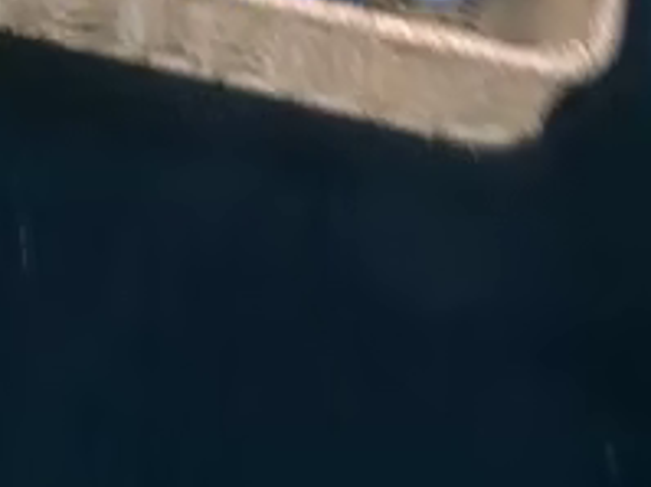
What distance is the surface at x=83, y=171 from the camera at? Report lengths in meters.
0.382
Find the depth of the surface at x=237, y=40. Report lengths in meters.
0.375
Estimate the camera's range to the surface at x=161, y=472. Report lengths in meters.
0.354
Give me the range from the camera to the surface at x=201, y=165. Report lengths in meters.
0.393
How much distance separates the camera from the surface at x=14, y=83? Report lengths in meters.
0.388
How far into the scene is the surface at x=489, y=93, counting from the camera? Report lengths in meters.
0.387
Not the pixel distance, the real one: how far is the surface at x=201, y=165 from the surface at x=83, y=475? Report lengths in meters.
0.119
